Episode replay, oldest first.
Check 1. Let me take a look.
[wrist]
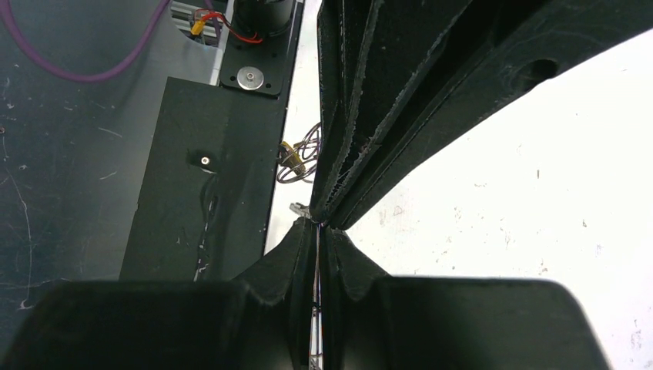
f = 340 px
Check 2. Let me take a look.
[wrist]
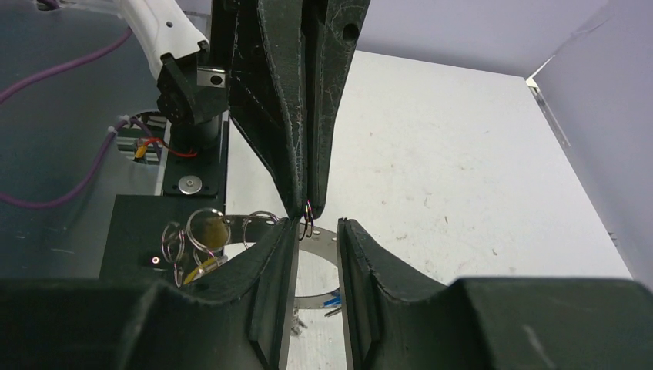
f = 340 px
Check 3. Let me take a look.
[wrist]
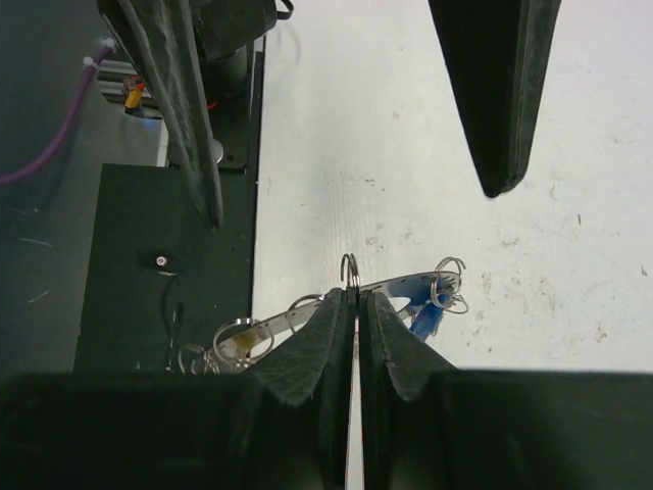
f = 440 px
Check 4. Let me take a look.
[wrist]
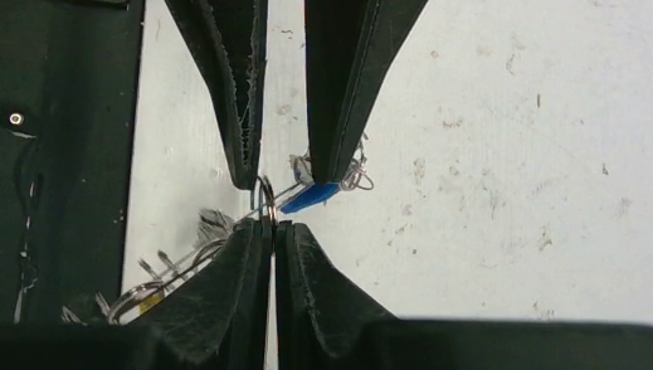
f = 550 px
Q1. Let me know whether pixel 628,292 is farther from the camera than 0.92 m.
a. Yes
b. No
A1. b.

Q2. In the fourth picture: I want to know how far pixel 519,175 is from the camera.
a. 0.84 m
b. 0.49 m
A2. b.

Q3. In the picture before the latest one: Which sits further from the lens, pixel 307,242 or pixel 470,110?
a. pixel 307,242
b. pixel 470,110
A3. a.

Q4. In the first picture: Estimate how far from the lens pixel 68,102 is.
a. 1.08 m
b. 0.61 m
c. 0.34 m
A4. c.

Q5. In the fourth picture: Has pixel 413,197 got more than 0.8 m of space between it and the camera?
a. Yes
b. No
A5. b.

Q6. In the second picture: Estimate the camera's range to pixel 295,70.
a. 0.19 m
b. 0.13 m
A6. b.

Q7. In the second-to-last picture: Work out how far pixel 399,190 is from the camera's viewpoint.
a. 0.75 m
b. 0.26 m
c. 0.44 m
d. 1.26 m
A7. c.

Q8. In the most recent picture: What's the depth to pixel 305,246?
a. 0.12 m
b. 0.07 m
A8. a.

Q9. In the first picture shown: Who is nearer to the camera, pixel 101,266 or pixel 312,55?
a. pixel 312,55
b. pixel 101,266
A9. b.

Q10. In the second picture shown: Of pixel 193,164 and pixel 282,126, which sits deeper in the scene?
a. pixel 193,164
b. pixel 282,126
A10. a.

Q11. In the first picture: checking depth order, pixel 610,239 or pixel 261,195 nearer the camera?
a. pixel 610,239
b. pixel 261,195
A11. b.

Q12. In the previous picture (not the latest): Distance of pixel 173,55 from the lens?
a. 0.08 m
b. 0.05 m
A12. a.

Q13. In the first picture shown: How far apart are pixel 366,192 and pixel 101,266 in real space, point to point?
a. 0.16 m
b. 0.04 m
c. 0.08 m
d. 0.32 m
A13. d.

